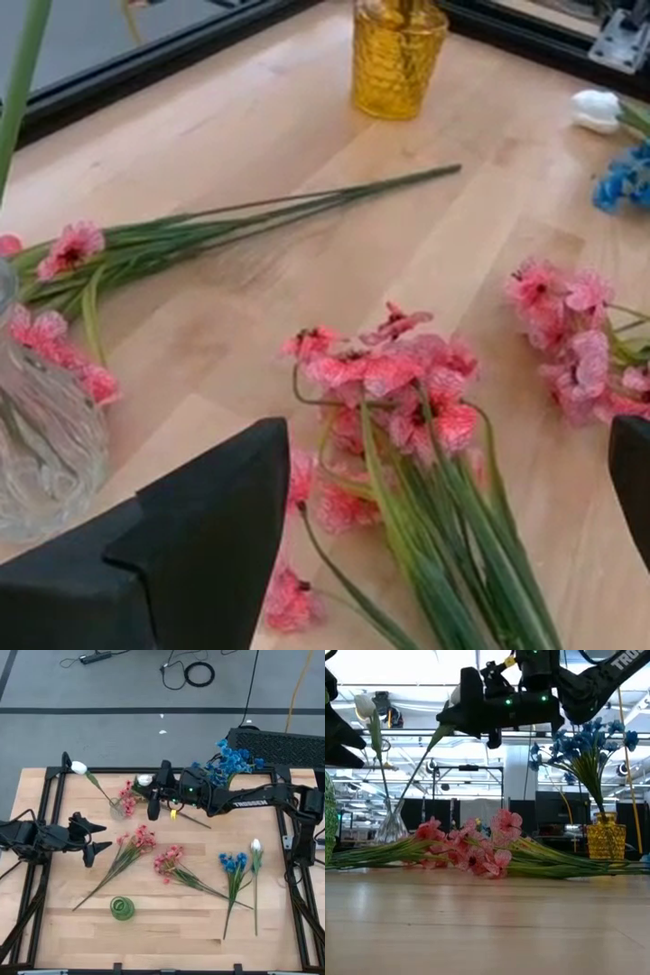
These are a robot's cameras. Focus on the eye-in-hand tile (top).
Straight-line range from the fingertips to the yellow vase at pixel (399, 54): 0.428 metres.
